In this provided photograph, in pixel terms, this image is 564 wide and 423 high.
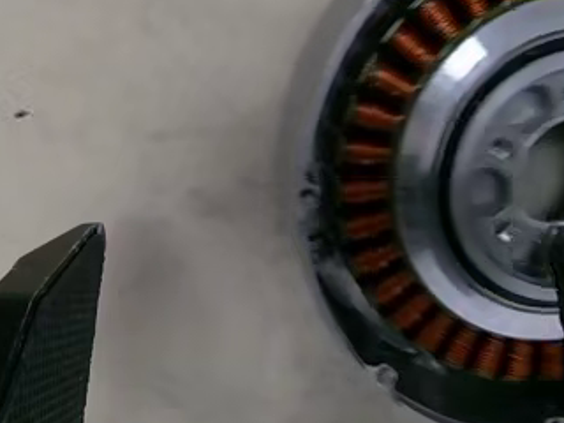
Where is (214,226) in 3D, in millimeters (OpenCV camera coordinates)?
(-12, 2, 122)

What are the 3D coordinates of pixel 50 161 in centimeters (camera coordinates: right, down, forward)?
(-4.0, -0.9, 11.7)

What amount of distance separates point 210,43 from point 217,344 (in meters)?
0.05

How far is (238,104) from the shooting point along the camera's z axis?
11.8 centimetres

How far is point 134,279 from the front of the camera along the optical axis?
12.3 cm

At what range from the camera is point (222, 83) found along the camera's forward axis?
0.12m

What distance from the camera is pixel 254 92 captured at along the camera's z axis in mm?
118

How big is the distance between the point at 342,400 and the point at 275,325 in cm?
2.1

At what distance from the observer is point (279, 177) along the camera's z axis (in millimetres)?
124

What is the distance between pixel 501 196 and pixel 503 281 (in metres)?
0.01

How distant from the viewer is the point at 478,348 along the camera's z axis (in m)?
0.13

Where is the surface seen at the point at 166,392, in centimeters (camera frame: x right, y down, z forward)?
(-2.1, 3.3, 12.9)

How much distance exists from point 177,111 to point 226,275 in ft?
0.10

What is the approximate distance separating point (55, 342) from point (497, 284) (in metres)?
0.07

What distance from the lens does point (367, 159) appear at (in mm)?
116

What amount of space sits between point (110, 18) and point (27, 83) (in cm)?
1.8

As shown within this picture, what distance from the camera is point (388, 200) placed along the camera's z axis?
0.12 metres

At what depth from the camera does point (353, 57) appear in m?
0.12
